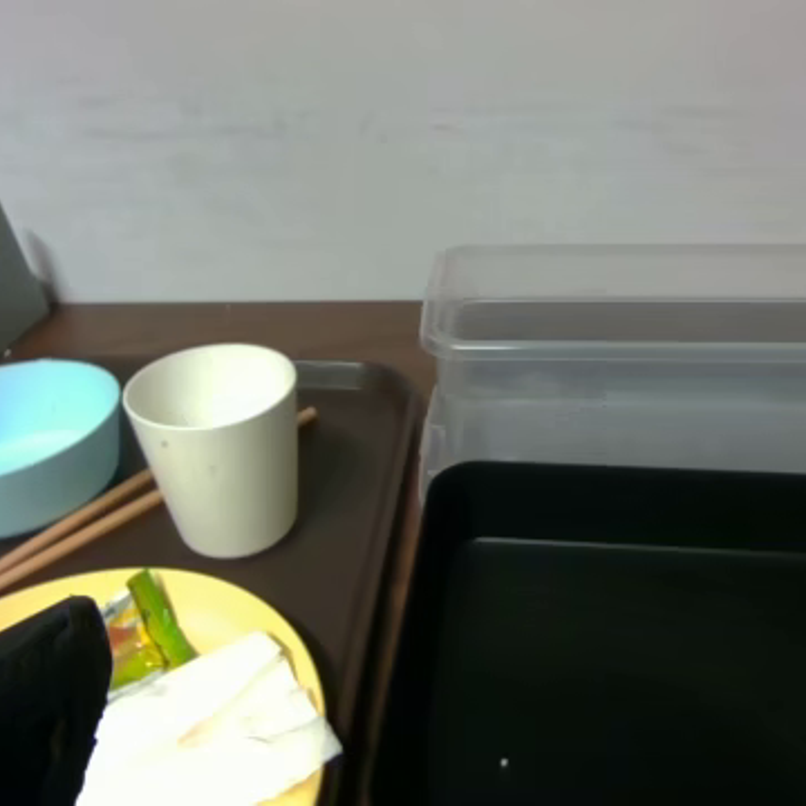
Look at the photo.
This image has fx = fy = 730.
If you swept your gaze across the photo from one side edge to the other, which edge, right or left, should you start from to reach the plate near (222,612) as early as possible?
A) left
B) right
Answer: A
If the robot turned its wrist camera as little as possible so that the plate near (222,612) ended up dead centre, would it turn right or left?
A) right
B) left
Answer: B
